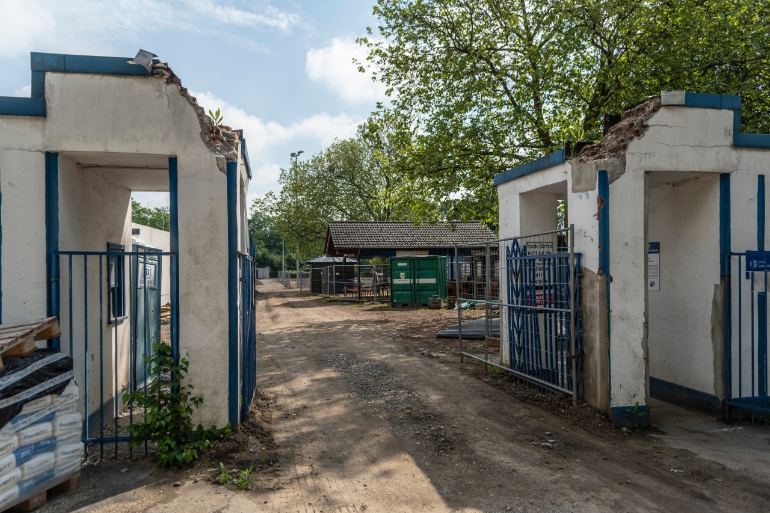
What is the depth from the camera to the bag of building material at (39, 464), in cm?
393.8
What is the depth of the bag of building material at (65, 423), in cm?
425.8
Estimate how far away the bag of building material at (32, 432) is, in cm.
393.0
